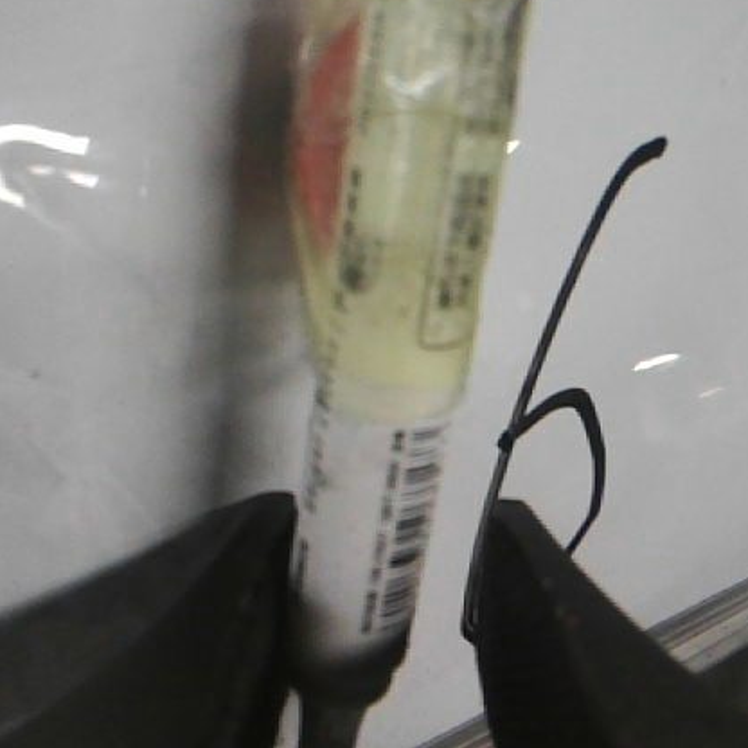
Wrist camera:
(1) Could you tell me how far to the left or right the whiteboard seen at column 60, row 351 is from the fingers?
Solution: Probably 0.044 m to the left.
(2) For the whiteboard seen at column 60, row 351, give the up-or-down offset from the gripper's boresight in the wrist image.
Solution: Shift 0.024 m up to line up.
